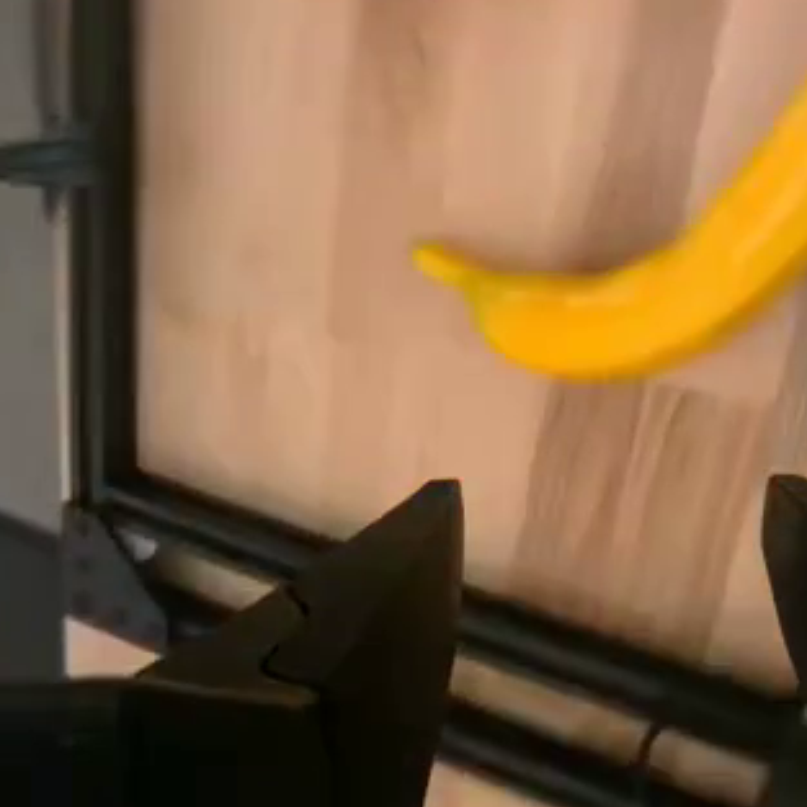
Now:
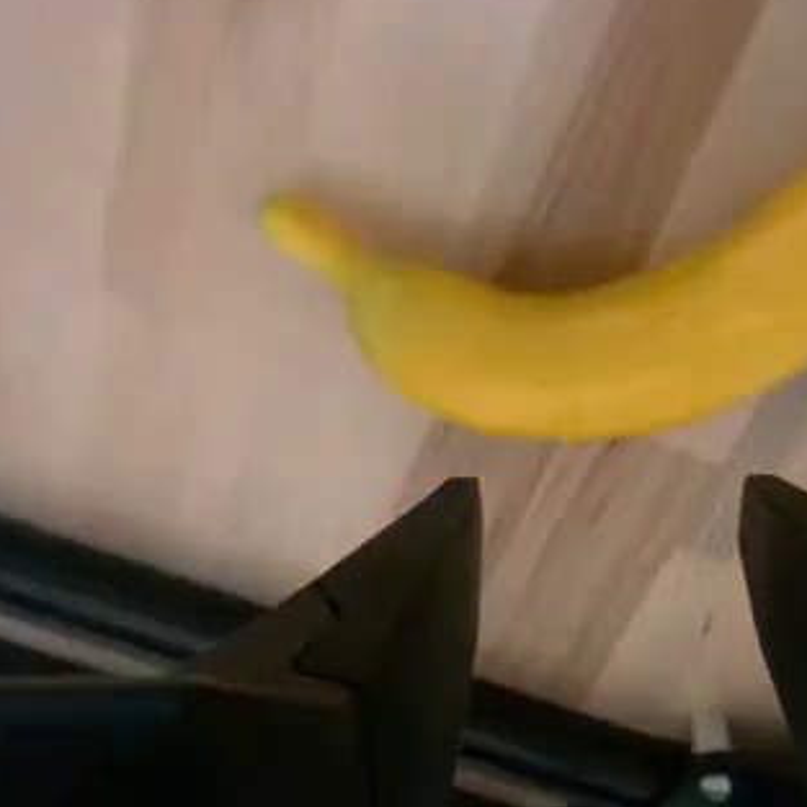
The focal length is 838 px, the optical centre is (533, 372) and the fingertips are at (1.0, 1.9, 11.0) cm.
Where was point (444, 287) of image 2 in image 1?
[536, 282]
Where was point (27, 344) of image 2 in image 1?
[286, 381]
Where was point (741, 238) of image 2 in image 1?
[731, 192]
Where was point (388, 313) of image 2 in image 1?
[499, 307]
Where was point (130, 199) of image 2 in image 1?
[341, 268]
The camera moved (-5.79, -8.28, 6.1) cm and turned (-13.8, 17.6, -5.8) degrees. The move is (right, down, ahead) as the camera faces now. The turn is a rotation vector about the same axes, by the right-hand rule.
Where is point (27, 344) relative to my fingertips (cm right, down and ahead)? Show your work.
In image 1: (286, 381)
Lens distortion: small
With the camera's turn undone = (286, 381) rotated by (13.8, -17.6, 5.8) degrees = (-37, 114)
Disparity in y = 114 − 344 = -230 px
Pixels from centre = 114 − 372 = -258 px
Depth = (focal length × move down − pixels from centre × move ahead) / disparity = (838 × (-8.28) − (-258) × 6.1) / (-230) = (-6938.64 − (-1573.8)) / (-230) = -5364.84 / (-230) = 23.3 cm
Right of the camera = (x − centre x) × depth / focal length = (27 − 533) × 23.3 / 838 = -14.1 cm
Down from the camera = (y − centre y) × depth / focal length = (344 − 372) × 23.3 / 838 = -0.8 cm
From the fingertips = (right, down, depth) − fingertips = (-14.1, -0.8, 23.3) − (1.0, 1.9, 11.0) = (-15.1, -2.7, 12.3) cm
Would closing now pinch that exact spot? no
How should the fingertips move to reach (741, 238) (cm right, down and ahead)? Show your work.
In image 1: (731, 192)
Lens distortion: small
With the camera's turn undone = (731, 192) rotated by (13.8, -17.6, 5.8) degrees = (503, -18)
Disparity in y = -18 − 238 = -256 px
Pixels from centre = -18 − 372 = -390 px
Depth = (focal length × move down − pixels from centre × move ahead) / disparity = (838 × (-8.28) − (-390) × 6.1) / (-256) = (-6938.64 − (-2379)) / (-256) = -4559.64 / (-256) = 17.8 cm
Right of the camera = (x − centre x) × depth / focal length = (741 − 533) × 17.8 / 838 = 4.4 cm
Down from the camera = (y − centre y) × depth / focal length = (238 − 372) × 17.8 / 838 = -2.8 cm
From the fingertips = (right, down, depth) − fingertips = (4.4, -2.8, 17.8) − (1.0, 1.9, 11.0) = (3.4, -4.7, 6.8) cm
Would closing now pinch that exact spot? no
